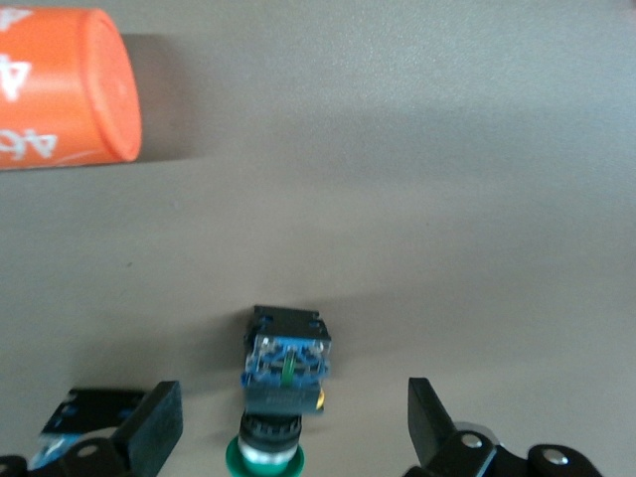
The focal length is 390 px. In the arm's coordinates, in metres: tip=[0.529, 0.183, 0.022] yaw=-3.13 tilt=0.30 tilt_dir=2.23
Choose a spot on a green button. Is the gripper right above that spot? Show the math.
Green button: at (282, 377)
Spot straight below the gripper: (295, 381)
Offset right in the image ≈ -0.006 m
Offset up in the image ≈ 0.003 m
Image right, in the arm's axes = (cos(yaw), sin(yaw)) = (cos(-3.13), sin(-3.13)) = (-1.000, -0.012)
Image up, in the arm's axes = (-sin(yaw), cos(yaw)) = (0.012, -1.000)
Move = offset right * image right + offset up * image up = -0.006 * (-1.000, -0.012) + 0.003 * (0.012, -1.000) = (0.006, -0.003) m
Goal = tip + move = (0.529, 0.183) + (0.006, -0.003) = (0.535, 0.180) m
Length of the move = sqrt(0.006^2 + (-0.003)^2) = 0.007 m
Lined up (within 0.02 m)? 0.007 < 0.02, so yes
